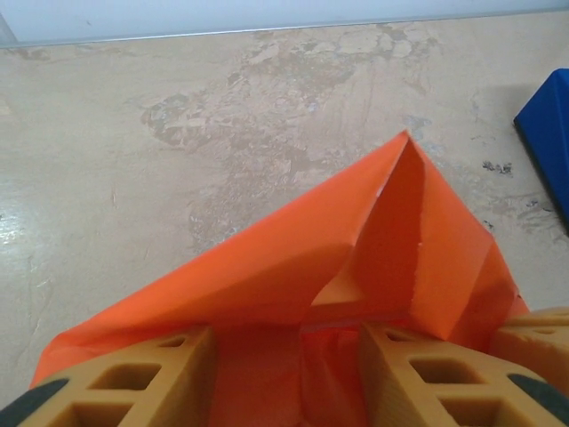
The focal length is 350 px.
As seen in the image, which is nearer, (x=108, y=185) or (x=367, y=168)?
(x=367, y=168)

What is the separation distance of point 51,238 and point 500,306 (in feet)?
0.994

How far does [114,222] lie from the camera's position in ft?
0.934

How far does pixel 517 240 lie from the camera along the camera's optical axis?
0.969 feet

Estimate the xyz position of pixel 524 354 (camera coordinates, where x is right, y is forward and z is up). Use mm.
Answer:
(56, 79, -33)

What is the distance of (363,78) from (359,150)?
117 mm

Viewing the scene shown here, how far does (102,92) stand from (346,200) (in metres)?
0.384

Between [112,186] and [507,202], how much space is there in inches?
14.12

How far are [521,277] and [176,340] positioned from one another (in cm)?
29.3

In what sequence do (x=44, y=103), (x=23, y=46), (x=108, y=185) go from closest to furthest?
(x=108, y=185), (x=44, y=103), (x=23, y=46)

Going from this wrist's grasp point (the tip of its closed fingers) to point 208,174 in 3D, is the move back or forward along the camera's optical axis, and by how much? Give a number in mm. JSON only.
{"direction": "forward", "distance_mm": 224}

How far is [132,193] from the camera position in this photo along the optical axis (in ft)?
0.991

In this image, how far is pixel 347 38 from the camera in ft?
1.483

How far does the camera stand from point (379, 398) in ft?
0.247

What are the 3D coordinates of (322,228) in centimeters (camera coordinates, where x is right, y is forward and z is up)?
(0.9, 7.3, -0.4)

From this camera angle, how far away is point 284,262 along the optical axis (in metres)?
0.073

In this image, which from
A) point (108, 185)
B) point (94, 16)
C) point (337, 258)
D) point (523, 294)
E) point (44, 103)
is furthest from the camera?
point (94, 16)

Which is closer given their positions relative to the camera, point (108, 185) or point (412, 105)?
point (108, 185)

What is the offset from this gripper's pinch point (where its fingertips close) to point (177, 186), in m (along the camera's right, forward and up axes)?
(-0.093, 0.214, 0.056)

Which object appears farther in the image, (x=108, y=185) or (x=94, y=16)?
(x=94, y=16)

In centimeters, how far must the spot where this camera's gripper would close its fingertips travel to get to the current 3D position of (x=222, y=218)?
20.7

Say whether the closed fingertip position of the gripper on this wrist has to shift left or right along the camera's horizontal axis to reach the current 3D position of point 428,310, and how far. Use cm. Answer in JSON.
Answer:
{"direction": "right", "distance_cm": 3.4}

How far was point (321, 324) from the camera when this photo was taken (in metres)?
0.087

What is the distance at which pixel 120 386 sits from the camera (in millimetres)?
72

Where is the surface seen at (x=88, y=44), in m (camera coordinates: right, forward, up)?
(-0.235, 0.419, 0.204)

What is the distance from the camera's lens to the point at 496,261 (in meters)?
0.087
